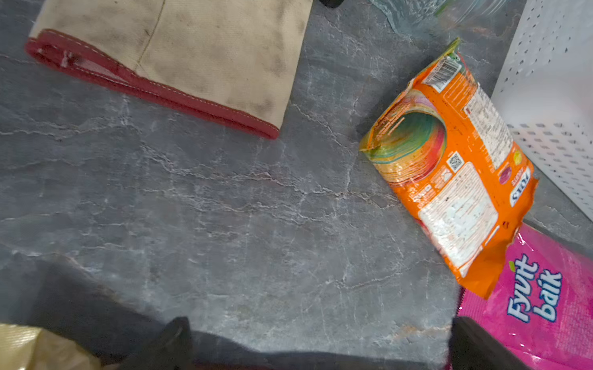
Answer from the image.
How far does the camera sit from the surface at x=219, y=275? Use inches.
6.8 inches from the camera.
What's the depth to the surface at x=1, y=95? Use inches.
Its depth is about 5.7 inches.
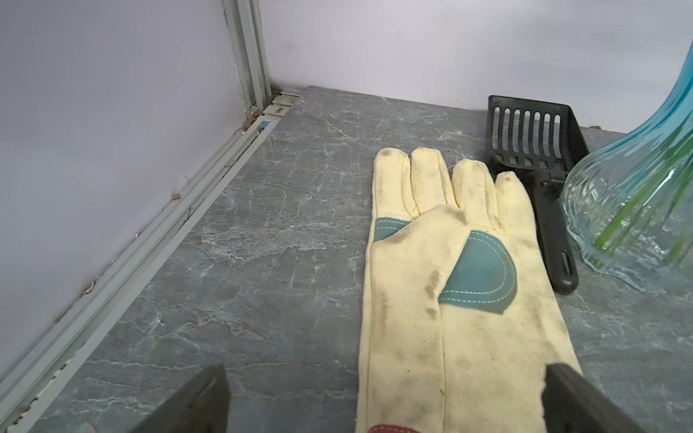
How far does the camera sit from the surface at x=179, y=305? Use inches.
9.3 inches from the camera.
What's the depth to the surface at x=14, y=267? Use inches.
Its depth is about 9.5 inches.
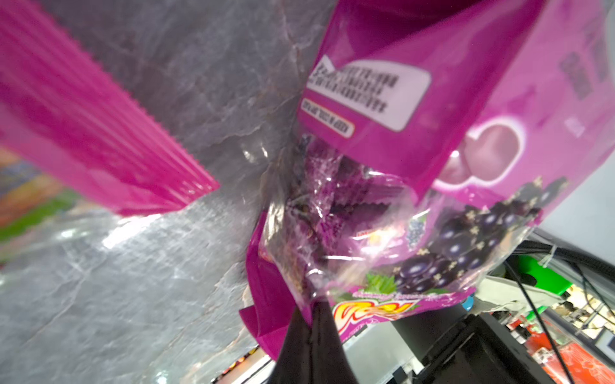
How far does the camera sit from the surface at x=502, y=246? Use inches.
3.4 inches from the camera.
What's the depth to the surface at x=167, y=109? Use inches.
Its depth is about 3.0 inches.
